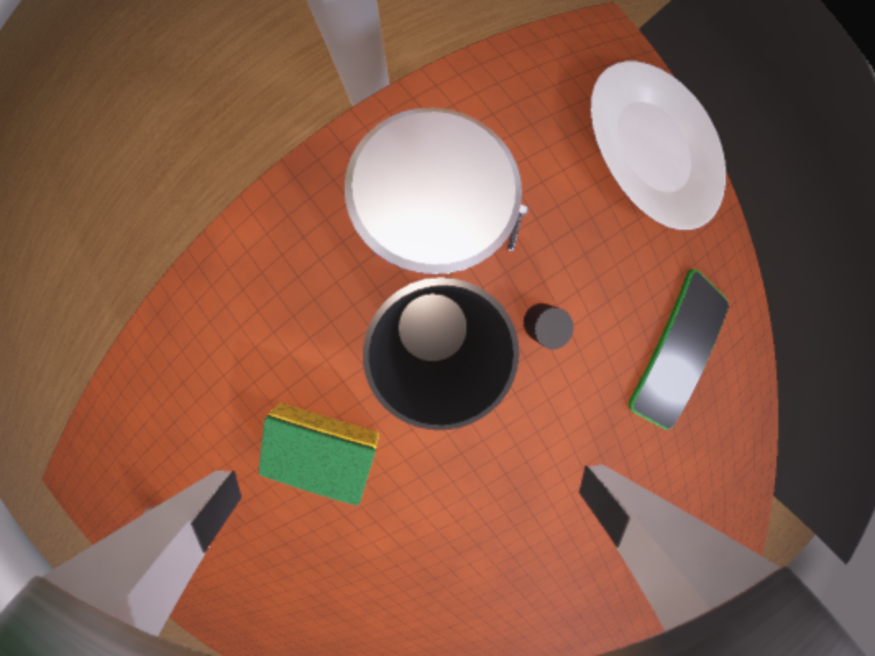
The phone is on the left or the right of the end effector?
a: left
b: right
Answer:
b
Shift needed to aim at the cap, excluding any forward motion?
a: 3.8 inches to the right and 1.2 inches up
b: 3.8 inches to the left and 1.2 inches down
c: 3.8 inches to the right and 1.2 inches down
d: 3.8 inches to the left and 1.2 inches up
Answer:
a
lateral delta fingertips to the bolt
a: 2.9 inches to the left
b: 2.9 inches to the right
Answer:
b
